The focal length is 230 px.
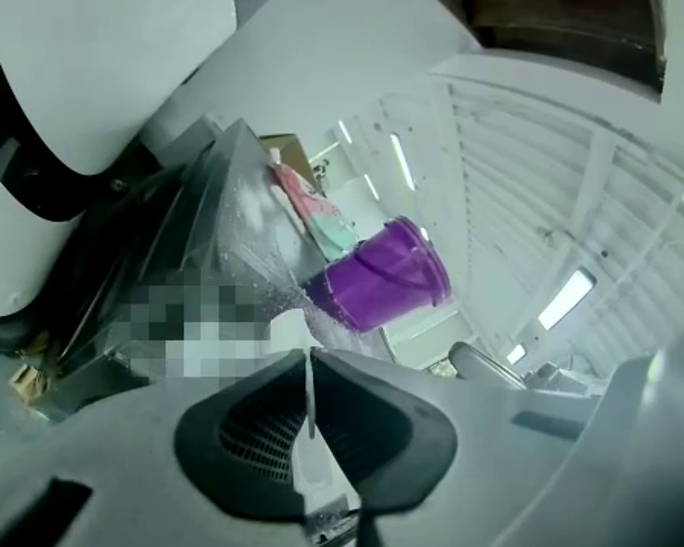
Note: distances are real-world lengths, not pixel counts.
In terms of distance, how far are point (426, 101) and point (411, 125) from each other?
704mm

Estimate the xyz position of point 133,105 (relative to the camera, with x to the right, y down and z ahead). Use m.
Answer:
(-0.252, -0.202, 0.162)

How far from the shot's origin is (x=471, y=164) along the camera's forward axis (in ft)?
8.215

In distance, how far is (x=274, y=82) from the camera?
0.993m

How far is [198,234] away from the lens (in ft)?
0.494

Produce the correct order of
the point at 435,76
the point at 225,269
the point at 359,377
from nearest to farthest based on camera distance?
1. the point at 359,377
2. the point at 225,269
3. the point at 435,76

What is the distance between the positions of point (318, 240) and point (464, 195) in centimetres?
331.1

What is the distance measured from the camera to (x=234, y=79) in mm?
887

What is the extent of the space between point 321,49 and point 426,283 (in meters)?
1.414

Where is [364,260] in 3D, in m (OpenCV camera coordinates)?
(0.035, -0.020, 0.365)

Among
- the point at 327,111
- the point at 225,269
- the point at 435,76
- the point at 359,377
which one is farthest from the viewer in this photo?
the point at 435,76

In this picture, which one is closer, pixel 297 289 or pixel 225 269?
pixel 225 269

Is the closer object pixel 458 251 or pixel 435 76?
pixel 435 76

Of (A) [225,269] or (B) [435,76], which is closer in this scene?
(A) [225,269]

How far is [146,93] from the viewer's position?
0.165 meters

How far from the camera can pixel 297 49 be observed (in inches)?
34.82

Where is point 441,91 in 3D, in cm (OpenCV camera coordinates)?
(116.4, -188.5, 197.7)

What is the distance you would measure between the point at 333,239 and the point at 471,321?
6.326 metres

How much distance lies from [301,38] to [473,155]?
2.303m

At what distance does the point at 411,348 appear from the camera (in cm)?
610.0

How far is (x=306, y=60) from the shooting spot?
95.2cm

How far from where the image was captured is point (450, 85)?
182.9cm

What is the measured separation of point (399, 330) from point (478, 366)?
6510 millimetres
